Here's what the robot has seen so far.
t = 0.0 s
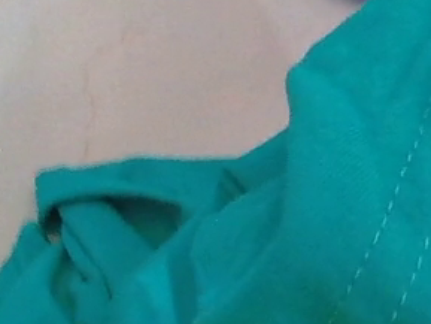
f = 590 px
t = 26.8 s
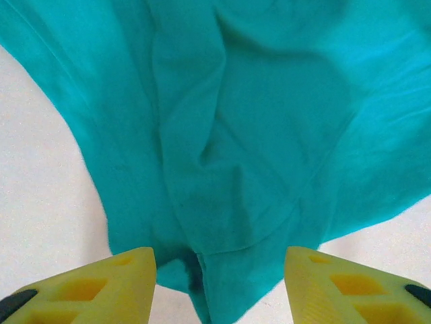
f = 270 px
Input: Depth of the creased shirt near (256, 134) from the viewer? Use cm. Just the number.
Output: 15.8
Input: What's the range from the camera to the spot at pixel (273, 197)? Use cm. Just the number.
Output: 16.5
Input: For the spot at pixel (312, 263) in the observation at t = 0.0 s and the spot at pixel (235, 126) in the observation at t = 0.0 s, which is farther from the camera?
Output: spot at pixel (235, 126) in the observation at t = 0.0 s
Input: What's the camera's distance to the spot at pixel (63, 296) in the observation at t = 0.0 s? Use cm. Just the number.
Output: 27.1
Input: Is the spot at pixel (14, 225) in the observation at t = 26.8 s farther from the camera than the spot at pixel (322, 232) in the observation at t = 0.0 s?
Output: yep
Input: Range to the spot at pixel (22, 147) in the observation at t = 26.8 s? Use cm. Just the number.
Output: 15.0
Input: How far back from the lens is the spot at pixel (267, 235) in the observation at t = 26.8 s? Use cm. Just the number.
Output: 17.0
